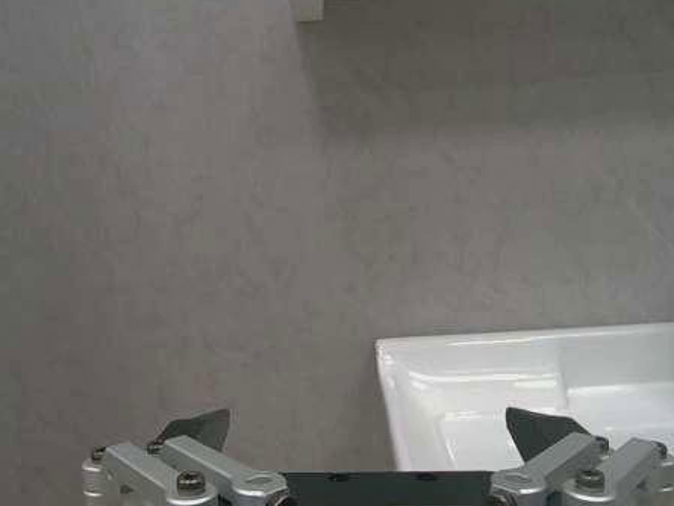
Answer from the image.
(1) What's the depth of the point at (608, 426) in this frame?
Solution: It's 622 millimeters away.
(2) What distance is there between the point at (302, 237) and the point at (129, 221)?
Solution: 202 millimeters
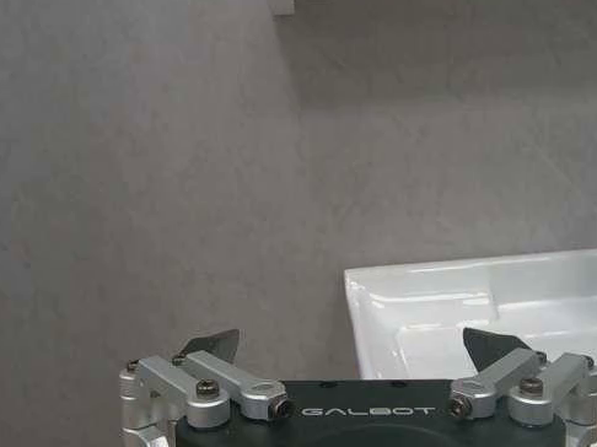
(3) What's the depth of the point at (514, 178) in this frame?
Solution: It's 694 millimeters away.
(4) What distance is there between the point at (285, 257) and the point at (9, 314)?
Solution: 433 millimeters
